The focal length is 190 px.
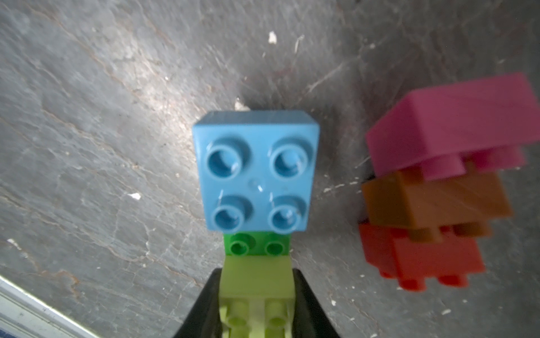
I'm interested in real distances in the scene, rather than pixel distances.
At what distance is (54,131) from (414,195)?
0.14 m

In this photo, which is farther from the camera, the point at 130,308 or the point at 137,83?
the point at 130,308

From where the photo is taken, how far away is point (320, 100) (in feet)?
0.25

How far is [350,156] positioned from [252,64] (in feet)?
0.18

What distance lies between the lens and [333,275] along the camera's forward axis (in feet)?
0.40

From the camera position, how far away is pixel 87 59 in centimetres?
7.1

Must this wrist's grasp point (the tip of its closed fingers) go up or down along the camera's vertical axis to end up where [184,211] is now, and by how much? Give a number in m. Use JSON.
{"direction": "up", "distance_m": 0.030}

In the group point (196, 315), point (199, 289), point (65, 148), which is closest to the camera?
point (196, 315)

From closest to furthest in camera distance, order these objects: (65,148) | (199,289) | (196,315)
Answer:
(196,315) → (65,148) → (199,289)

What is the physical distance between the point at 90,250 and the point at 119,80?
0.10m

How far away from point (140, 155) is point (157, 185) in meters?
0.02

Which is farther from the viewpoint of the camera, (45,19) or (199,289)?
(199,289)

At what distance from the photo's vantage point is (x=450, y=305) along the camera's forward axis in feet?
0.44

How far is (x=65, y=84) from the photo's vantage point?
74mm

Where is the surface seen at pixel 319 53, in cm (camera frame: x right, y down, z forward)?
(2.2, -3.9, 6.9)

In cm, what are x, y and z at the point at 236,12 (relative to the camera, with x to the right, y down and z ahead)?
(-0.8, -5.0, 6.4)

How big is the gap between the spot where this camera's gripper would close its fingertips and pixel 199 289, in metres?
0.06

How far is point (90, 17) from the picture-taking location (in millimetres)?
65

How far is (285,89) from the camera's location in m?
0.07

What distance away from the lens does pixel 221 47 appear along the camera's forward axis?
0.07 metres

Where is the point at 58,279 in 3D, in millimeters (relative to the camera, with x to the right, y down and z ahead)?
(-135, 69, 126)

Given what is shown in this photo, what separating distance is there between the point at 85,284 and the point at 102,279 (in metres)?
0.01

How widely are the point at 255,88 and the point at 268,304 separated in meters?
0.08

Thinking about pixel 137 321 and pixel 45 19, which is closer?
pixel 45 19

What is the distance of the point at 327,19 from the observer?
0.06m

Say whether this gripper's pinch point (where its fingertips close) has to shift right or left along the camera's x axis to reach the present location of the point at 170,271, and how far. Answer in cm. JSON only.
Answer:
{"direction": "left", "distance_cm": 5.7}

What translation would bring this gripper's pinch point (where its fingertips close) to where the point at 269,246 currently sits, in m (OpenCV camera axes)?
(0.004, -0.018, -0.009)
